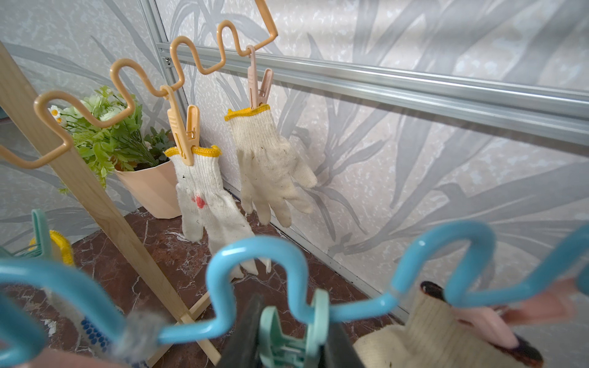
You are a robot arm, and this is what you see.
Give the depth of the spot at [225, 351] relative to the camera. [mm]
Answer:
Roughly 62 millimetres.
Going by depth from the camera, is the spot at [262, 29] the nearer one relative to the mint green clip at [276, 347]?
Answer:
No
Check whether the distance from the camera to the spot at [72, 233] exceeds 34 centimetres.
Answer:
Yes
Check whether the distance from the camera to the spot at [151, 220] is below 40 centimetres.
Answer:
No
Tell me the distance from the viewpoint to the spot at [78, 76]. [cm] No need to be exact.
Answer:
51 centimetres or so.
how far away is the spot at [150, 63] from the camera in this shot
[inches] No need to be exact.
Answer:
Its depth is about 24 inches.
